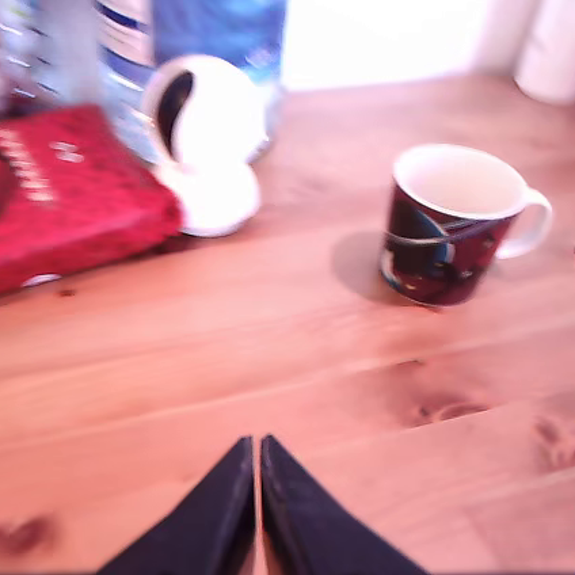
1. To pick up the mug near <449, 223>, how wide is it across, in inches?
4.2 in.
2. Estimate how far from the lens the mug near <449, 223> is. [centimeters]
36.5 cm.
